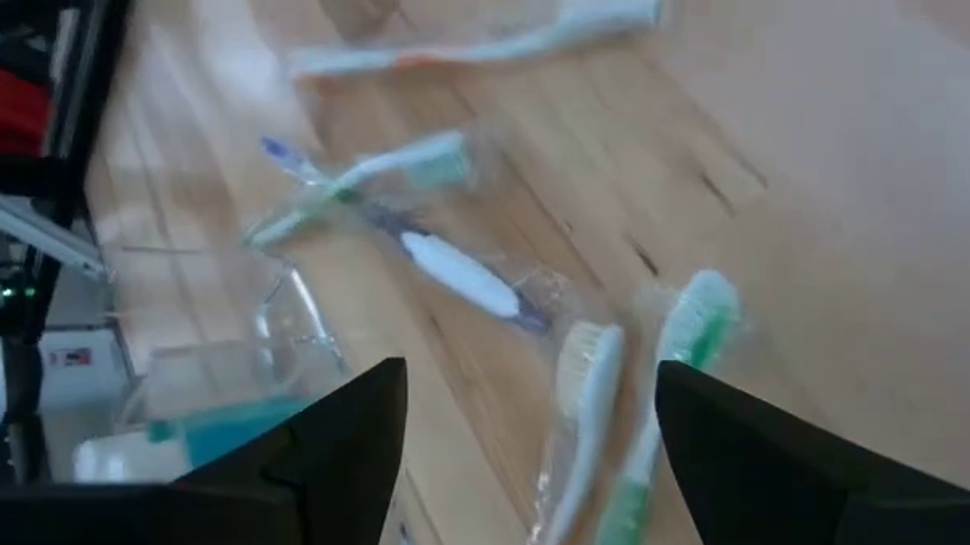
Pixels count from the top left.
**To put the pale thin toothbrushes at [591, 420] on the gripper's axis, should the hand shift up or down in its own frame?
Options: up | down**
down

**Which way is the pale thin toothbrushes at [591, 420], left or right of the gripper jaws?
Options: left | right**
right

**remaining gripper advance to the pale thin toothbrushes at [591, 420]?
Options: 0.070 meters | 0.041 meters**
0.041 meters

